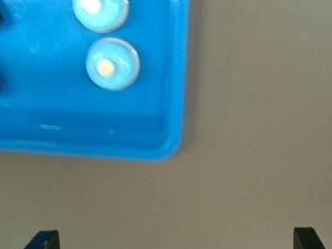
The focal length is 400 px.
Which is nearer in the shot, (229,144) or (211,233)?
(229,144)

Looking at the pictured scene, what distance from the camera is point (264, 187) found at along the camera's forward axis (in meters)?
0.53

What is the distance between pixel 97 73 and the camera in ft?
1.56

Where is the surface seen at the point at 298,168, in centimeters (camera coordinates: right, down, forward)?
(17.5, 5.8, 51.6)

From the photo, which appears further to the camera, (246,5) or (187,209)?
(187,209)

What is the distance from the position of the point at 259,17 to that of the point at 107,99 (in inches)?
8.66

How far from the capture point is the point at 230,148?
0.52 m

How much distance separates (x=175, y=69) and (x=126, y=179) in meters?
0.17

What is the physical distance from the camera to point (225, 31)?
48.0cm

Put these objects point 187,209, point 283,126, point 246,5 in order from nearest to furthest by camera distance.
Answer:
point 246,5
point 283,126
point 187,209

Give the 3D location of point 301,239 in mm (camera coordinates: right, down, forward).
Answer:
(48, 40, 139)

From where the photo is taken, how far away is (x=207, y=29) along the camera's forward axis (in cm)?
48.2

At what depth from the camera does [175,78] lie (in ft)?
1.55

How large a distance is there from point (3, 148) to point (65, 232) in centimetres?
15.0

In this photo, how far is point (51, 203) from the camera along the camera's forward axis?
57.7cm

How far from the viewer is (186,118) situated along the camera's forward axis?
0.52 meters

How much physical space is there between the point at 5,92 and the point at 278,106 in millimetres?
356

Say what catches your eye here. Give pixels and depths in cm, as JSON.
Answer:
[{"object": "tray", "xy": [172, 59], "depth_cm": 47.0}, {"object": "bells", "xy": [98, 2], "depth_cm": 44.9}]
